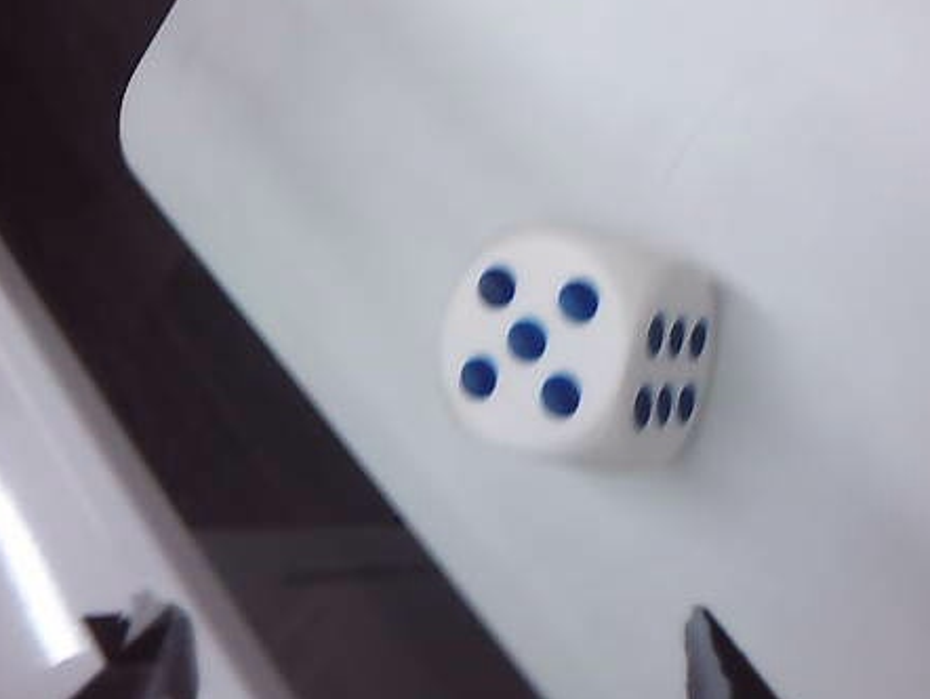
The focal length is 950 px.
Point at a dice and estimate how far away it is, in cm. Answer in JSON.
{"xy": [579, 335], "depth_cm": 31.0}
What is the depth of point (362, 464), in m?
0.486
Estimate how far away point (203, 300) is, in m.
1.561
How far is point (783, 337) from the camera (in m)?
0.384
